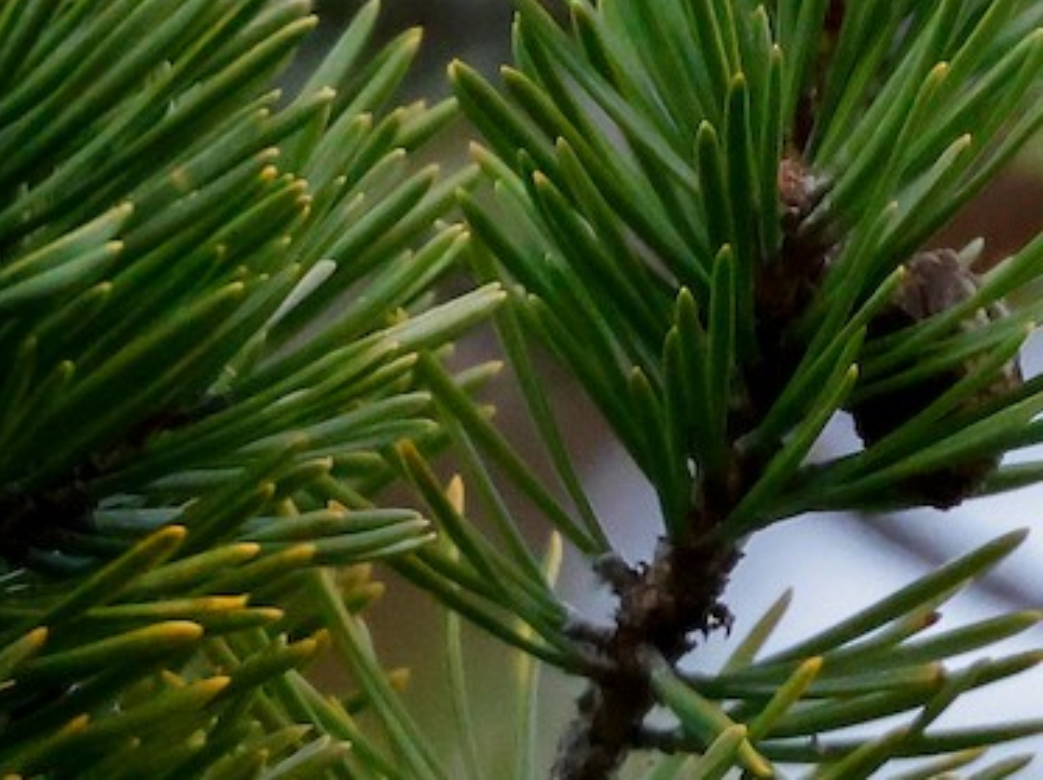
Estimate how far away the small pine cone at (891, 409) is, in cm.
461.3
